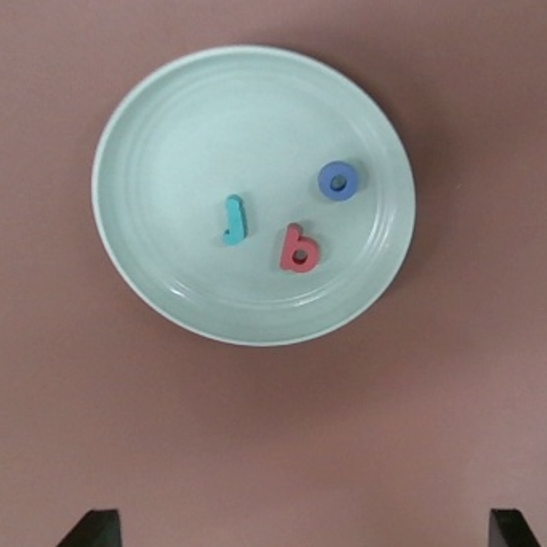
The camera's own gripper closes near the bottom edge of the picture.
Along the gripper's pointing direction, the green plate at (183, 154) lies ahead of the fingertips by 0.234 m.
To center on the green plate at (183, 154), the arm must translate left.
